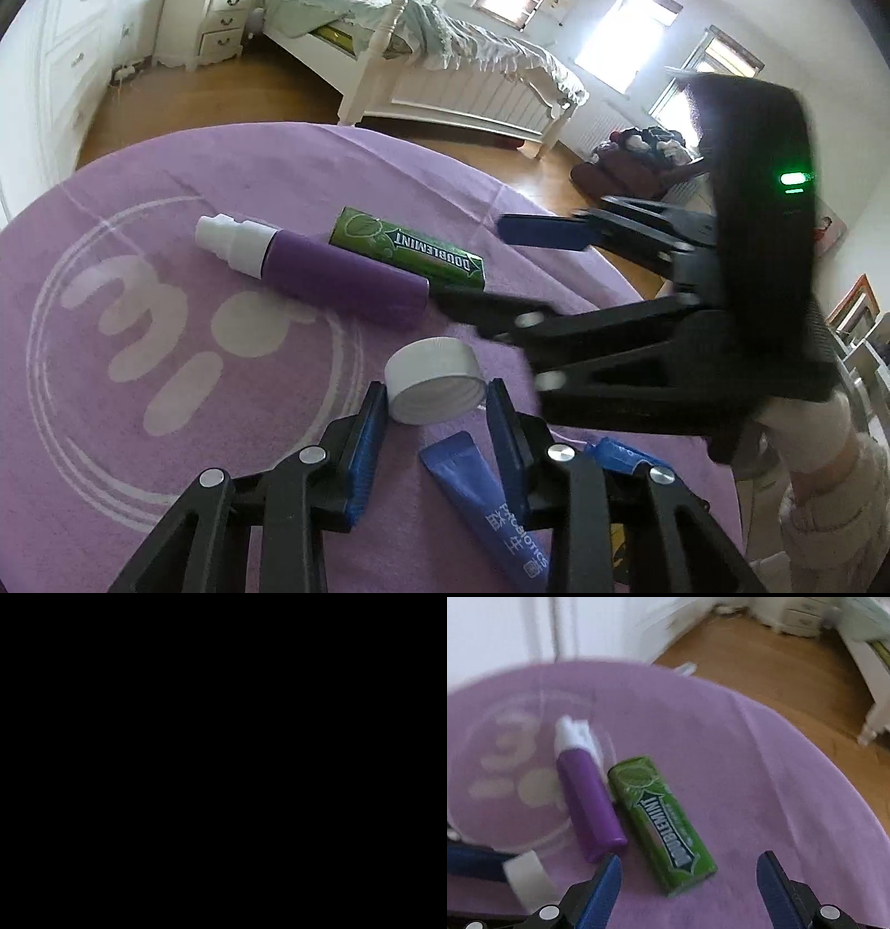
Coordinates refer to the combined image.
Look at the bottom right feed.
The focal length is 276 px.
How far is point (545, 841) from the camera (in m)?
0.150
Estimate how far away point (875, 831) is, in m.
0.182
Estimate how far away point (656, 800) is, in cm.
16.4
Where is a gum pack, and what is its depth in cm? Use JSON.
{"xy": [662, 828], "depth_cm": 15.4}
